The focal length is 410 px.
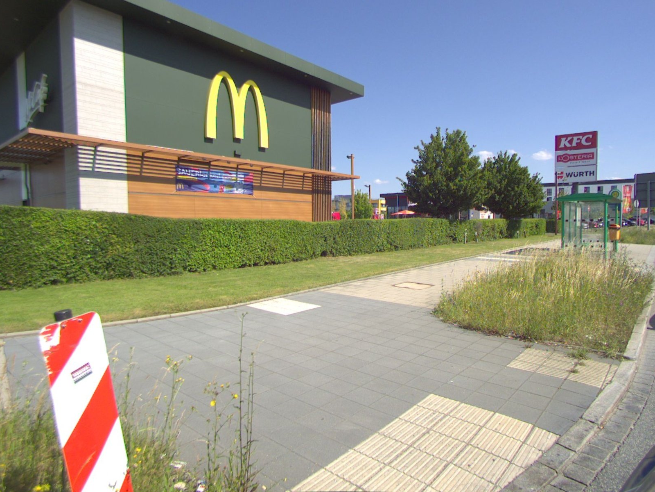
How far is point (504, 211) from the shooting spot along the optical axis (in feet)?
103

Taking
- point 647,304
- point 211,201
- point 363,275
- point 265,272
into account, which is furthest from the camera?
point 211,201

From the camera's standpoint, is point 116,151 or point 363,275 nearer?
point 363,275

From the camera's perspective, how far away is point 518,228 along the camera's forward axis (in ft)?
101

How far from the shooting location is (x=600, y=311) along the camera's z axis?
6.44 meters

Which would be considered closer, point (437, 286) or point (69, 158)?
point (437, 286)

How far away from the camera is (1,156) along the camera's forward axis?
1677 cm

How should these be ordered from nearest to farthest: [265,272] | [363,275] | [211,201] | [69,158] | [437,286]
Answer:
[437,286]
[363,275]
[265,272]
[69,158]
[211,201]

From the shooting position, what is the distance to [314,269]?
11.9 m

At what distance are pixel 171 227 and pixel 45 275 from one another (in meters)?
2.85

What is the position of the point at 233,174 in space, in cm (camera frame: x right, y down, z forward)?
(-437, -322, 1903)

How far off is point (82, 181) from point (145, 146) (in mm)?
2420

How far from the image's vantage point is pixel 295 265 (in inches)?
501

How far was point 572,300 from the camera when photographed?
5.84 m

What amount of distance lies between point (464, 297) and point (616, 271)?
12.5 feet

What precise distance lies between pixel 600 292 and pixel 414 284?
3.83 metres

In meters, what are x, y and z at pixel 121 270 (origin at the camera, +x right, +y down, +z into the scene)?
(-4.98, 0.58, 10.10)

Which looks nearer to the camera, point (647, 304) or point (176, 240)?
point (647, 304)

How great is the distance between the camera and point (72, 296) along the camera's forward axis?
26.1ft

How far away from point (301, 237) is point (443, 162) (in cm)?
1234

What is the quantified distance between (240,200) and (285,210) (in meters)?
2.85

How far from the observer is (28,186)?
740 inches

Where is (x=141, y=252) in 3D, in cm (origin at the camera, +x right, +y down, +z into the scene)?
(-466, 17, 1038)
